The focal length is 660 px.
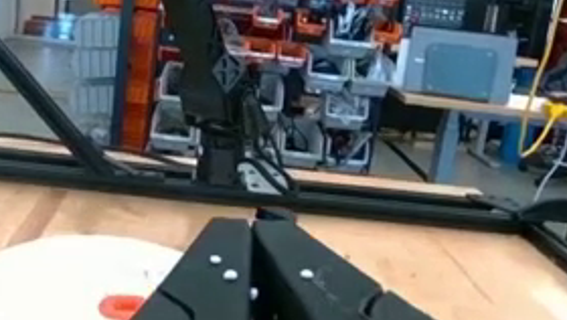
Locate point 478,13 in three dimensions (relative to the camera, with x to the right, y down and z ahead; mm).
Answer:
(1306, -1006, 4642)

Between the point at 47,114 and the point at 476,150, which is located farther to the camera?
the point at 476,150

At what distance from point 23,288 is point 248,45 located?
204.0 centimetres

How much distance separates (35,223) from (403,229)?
0.41 meters

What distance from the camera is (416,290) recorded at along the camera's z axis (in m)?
0.63

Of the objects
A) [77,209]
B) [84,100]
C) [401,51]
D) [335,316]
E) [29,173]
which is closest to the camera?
[335,316]

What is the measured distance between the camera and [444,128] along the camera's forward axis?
8.944 ft

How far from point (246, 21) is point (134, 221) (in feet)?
6.10

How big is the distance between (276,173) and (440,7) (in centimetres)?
396.2

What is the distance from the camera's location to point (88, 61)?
9.280 ft

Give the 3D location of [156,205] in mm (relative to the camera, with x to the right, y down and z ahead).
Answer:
(-146, 52, 737)

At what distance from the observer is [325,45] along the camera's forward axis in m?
2.44

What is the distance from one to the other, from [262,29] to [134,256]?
1.98m

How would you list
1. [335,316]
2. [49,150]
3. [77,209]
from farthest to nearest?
[49,150]
[77,209]
[335,316]

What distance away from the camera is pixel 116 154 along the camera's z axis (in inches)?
32.92

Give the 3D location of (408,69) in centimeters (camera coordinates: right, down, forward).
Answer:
(44.0, -33.0, 245.1)

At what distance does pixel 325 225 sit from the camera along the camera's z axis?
756 mm

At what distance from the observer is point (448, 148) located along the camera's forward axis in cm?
275.9

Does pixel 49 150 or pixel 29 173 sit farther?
pixel 49 150

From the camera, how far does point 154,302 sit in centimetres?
7.2

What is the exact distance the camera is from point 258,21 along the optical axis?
2429 millimetres

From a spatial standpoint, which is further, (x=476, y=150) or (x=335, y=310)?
(x=476, y=150)

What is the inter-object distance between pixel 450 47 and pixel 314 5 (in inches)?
19.89
